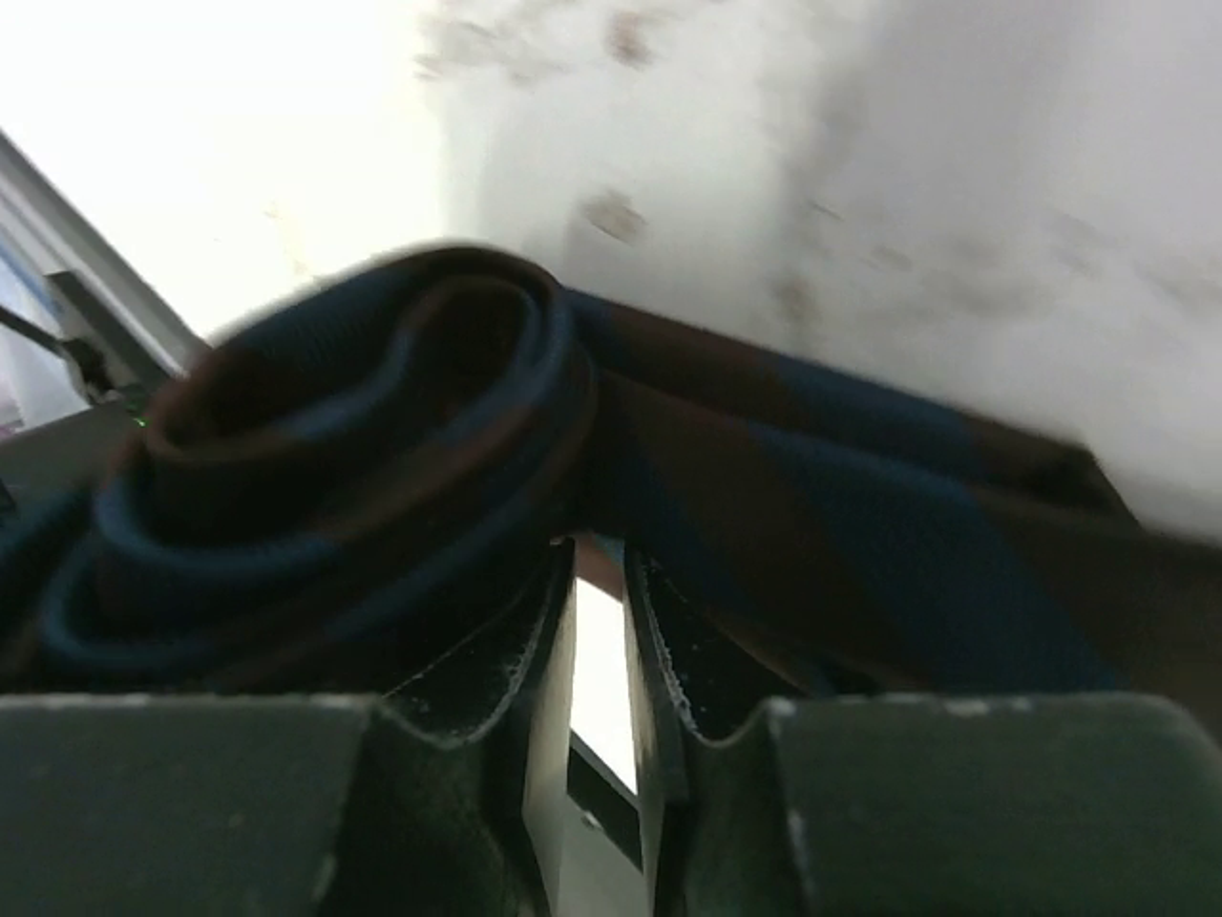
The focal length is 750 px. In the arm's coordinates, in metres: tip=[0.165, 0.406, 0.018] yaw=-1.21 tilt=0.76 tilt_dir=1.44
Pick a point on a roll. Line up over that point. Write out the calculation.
Roll: pixel (363, 478)
Where the gripper would land: (597, 564)
Gap right in the picture ≈ 0.008 m, ignoring height (the point only appears left of the landing spot because of the viewpoint)
Gap up in the picture ≈ 0.047 m
Picture right, in the arm's axes = (cos(yaw), sin(yaw)) = (cos(-1.21), sin(-1.21)) = (0.353, -0.936)
Picture up, in the arm's axes = (-sin(yaw), cos(yaw)) = (0.936, 0.353)
Move = gap right * picture right + gap up * picture up = 0.008 * (0.353, -0.936) + 0.047 * (0.936, 0.353) = (0.047, 0.009) m
New position = tip + move = (0.165, 0.406) + (0.047, 0.009) = (0.212, 0.415) m
Length of the move = sqrt(0.047^2 + 0.009^2) = 0.048 m
Lined up before the move (within 0.02 m)? 0.048 >= 0.02, so no
